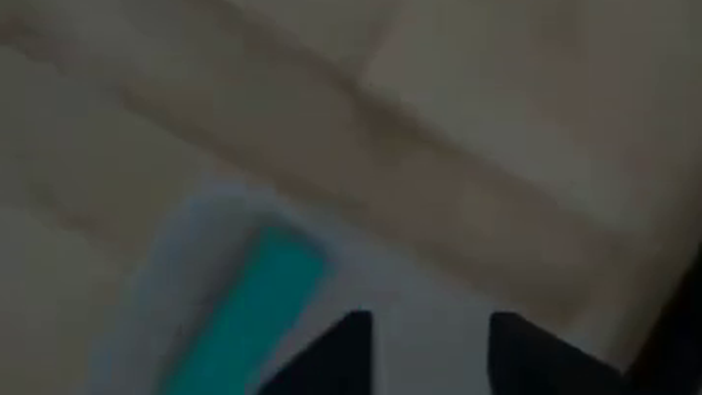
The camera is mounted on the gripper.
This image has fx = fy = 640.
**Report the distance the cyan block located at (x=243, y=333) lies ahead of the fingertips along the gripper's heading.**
approximately 101 mm

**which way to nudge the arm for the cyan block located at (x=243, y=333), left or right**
left

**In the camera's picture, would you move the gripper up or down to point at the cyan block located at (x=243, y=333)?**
down

